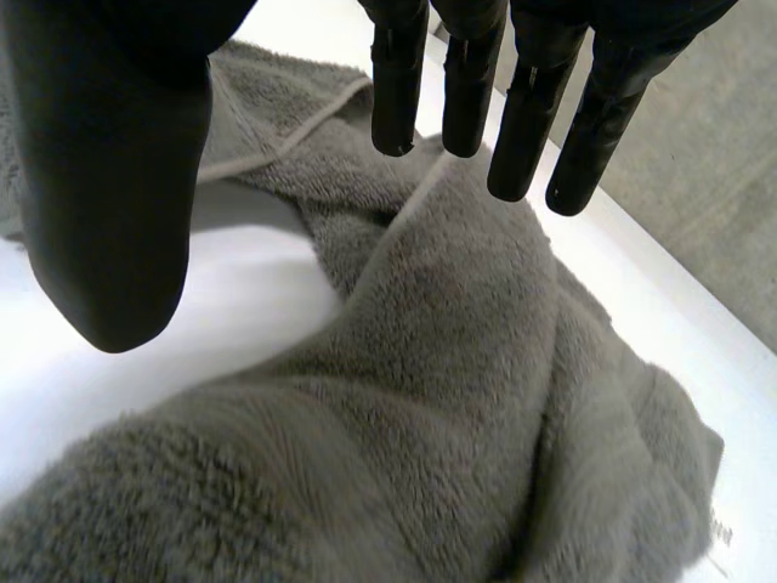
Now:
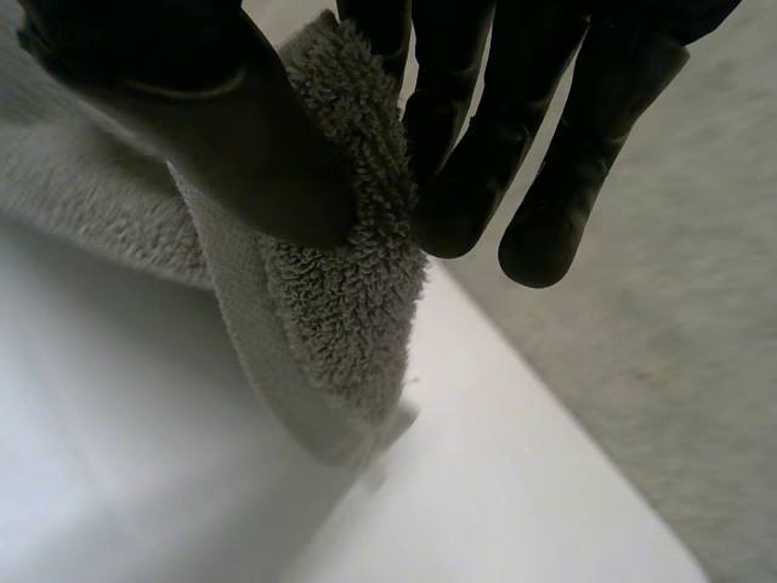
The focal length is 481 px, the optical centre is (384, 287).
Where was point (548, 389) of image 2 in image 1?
out of view
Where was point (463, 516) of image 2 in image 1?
out of view
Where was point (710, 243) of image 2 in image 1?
out of view
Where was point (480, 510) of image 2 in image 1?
out of view
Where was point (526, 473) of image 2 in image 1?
out of view
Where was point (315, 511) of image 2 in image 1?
out of view
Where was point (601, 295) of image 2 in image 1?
out of view
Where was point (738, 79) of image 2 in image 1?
out of view
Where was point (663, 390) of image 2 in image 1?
out of view
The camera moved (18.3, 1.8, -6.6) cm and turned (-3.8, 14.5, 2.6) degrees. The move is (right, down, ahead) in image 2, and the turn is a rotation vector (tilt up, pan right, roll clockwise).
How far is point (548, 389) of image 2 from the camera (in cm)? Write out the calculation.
Same point in image 1: out of view, so can't triangulate
Depth ≈ 65.0 cm
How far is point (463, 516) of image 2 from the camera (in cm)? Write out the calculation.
Same point in image 1: out of view, so can't triangulate
Depth ≈ 38.2 cm
